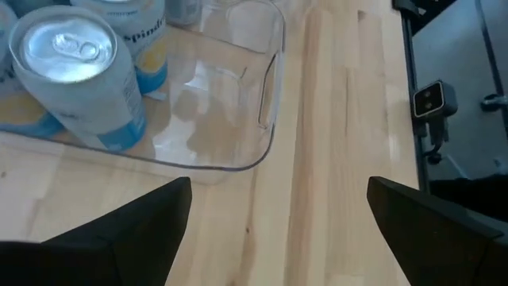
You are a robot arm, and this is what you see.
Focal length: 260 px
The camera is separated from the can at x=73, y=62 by 0.15 m.
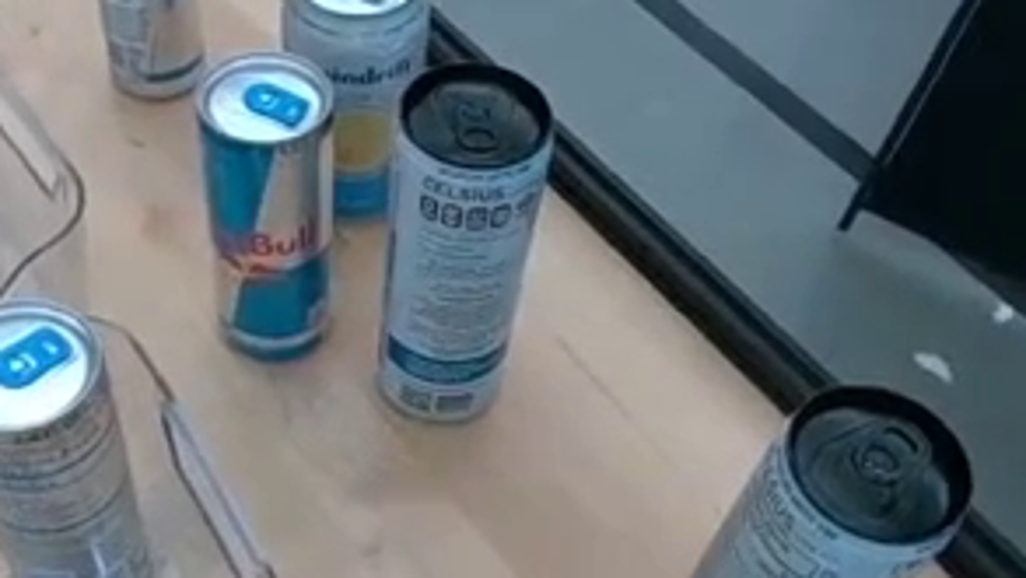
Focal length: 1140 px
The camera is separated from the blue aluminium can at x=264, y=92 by 0.43 m.
